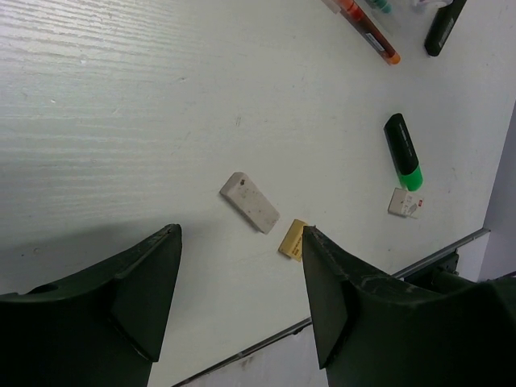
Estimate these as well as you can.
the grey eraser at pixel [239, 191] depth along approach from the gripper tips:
6.3 cm
